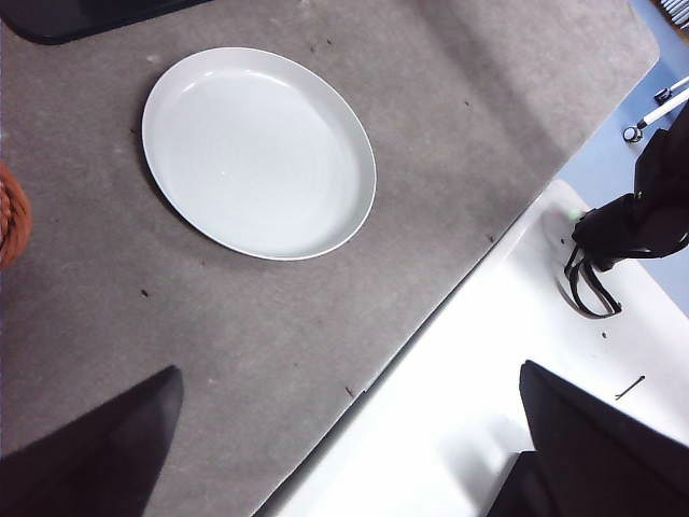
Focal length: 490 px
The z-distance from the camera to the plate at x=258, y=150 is 15.6 inches.
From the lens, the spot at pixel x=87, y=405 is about 11.3 inches away.
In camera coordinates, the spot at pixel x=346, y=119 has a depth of 17.1 inches.
